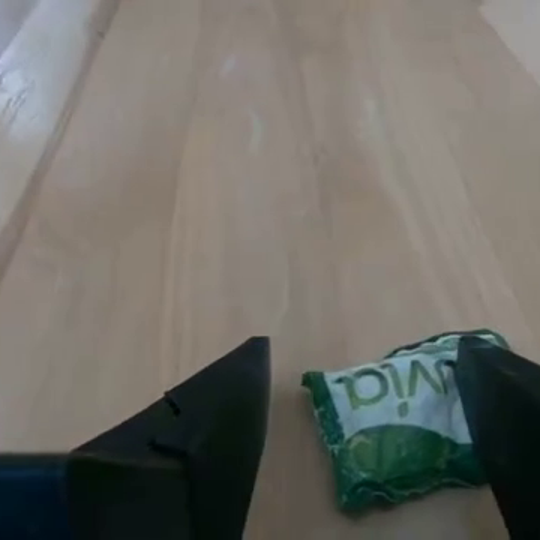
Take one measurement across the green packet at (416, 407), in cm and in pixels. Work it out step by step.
Physical size ≈ 2.9 cm
Opposite edges: (400, 348), (439, 490)
Size in the image = √((439 - 400)² + (490 - 348)²) = 147 px
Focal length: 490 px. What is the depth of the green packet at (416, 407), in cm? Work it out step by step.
Distance = focal length · physical size / size in the image = 490 · 2.9 / 147 = 9.7 cm
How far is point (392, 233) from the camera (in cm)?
13.1
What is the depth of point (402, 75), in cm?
18.2
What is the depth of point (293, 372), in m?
0.107
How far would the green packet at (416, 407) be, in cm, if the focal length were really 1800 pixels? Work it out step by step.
Distance = focal length · physical size / size in the image = 1800 · 2.9 / 147 = 35.5 cm
